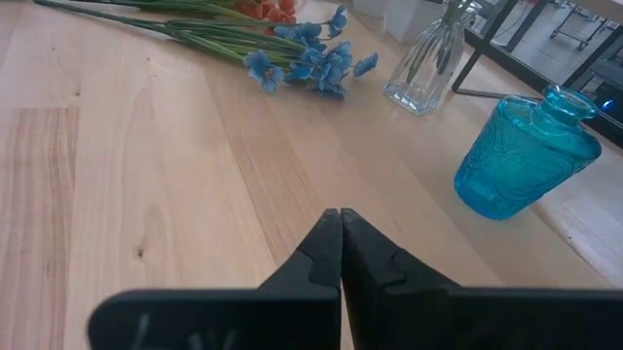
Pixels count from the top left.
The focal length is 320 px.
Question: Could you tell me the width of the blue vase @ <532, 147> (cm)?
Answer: roughly 7 centimetres

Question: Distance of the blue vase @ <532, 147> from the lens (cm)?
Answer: I'd say 21 centimetres.

